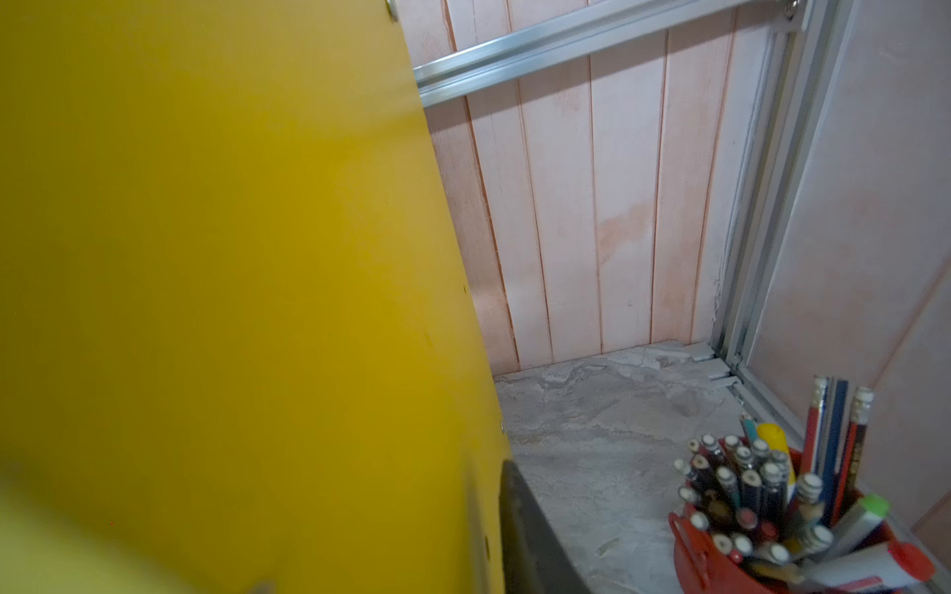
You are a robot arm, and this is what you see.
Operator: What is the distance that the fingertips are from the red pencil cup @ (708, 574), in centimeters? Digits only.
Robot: 24.6
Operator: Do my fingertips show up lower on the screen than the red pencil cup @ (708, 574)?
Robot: no
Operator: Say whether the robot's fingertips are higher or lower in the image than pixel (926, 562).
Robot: higher
